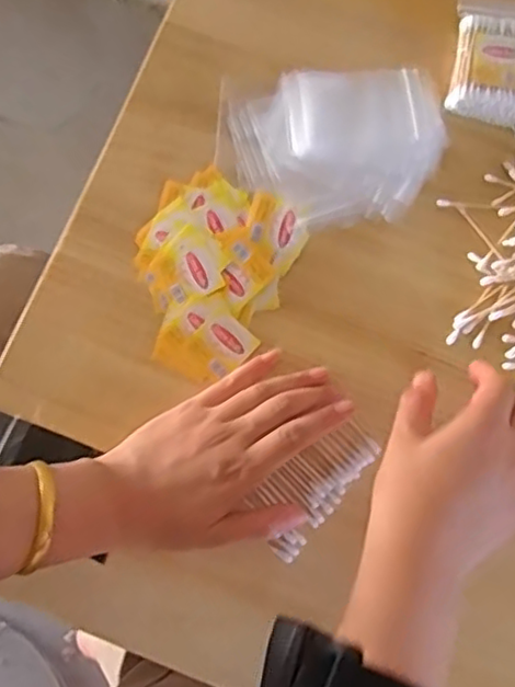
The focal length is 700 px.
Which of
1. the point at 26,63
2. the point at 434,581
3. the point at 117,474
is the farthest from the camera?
the point at 26,63

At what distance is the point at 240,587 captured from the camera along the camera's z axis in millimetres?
479

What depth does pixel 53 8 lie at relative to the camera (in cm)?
112.2

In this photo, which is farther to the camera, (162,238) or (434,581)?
(162,238)

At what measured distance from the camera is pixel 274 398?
17.96 inches

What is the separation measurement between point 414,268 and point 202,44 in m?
0.24

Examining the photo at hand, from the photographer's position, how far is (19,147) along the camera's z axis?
3.520ft

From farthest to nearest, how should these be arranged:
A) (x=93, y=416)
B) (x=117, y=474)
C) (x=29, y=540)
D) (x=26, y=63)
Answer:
(x=26, y=63) → (x=93, y=416) → (x=117, y=474) → (x=29, y=540)

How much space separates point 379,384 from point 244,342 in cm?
9.9

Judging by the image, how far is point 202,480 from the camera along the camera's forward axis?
43.8 cm

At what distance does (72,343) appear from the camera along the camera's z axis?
0.50 metres

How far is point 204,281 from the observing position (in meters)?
0.50

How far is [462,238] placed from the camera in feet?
1.65

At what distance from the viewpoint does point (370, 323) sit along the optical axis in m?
0.50

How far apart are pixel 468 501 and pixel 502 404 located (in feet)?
0.20

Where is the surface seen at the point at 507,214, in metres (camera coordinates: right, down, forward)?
(0.181, -0.093, 0.500)

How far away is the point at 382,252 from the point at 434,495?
19.5 centimetres

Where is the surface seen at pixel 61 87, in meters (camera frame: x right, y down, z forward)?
(-0.318, -0.418, 1.126)

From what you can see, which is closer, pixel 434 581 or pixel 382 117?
pixel 434 581

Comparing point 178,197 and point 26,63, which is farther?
point 26,63

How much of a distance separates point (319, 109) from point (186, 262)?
15.4 cm

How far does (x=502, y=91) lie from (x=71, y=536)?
417mm

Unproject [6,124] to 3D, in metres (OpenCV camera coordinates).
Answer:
(-0.383, -0.334, 1.058)
